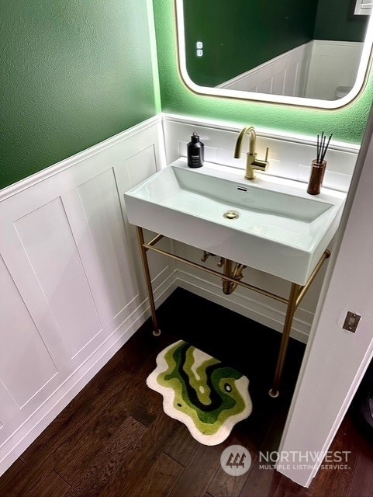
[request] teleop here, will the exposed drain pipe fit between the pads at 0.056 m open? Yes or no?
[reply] no
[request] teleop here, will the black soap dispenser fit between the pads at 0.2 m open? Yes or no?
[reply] yes
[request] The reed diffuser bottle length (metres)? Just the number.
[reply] 0.2
